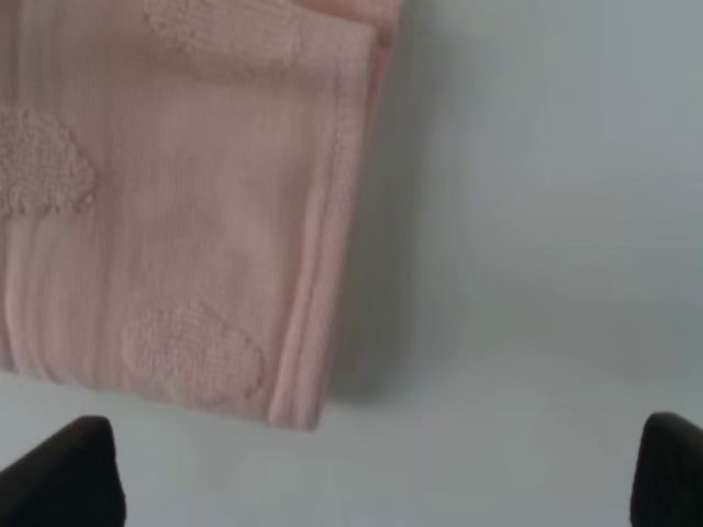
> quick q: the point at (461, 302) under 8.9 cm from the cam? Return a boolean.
False
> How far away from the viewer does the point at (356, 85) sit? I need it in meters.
0.160 m
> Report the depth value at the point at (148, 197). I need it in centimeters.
17.3 cm
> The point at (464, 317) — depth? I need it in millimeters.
192 mm
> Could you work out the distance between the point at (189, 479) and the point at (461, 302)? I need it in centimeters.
10.1 cm
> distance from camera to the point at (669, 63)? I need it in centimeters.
17.2 cm
